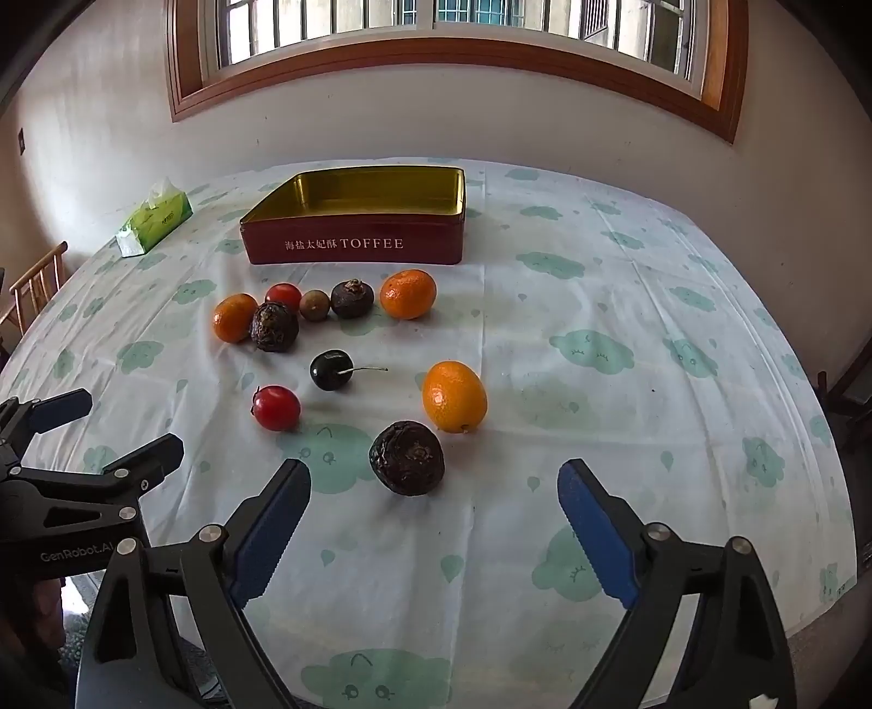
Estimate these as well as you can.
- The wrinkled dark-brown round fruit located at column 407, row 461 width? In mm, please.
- About 39 mm.
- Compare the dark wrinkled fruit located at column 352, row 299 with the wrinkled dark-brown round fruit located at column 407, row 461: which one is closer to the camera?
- The nearer one is the wrinkled dark-brown round fruit.
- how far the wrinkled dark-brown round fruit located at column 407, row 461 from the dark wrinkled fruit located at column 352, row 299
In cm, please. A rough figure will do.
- Just about 14 cm.
